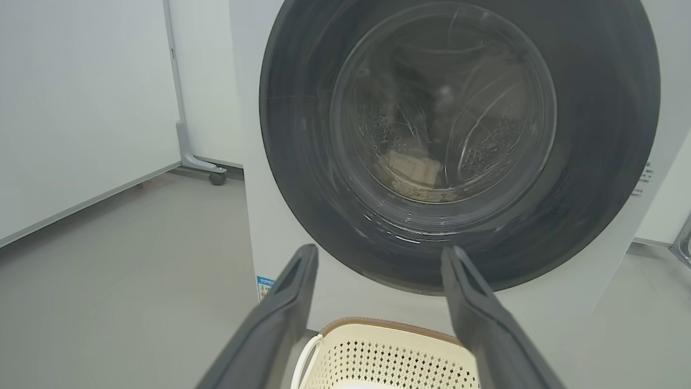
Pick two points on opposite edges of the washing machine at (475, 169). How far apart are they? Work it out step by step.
Physical span ~ 58.6 cm
Opposite edges: (244, 169), (668, 169)
Span in the image = 668 - 244 = 424 px
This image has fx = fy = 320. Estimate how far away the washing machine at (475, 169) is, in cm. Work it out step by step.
Depth = focal length * physical span / span in the image = 320 * 58.6 / 424 = 44.2 cm
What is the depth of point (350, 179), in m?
0.499
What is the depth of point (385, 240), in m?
0.490
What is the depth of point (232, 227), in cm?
105.3
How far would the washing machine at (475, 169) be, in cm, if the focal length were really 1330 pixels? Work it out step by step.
Depth = focal length * physical span / span in the image = 1330 * 58.6 / 424 = 183.8 cm
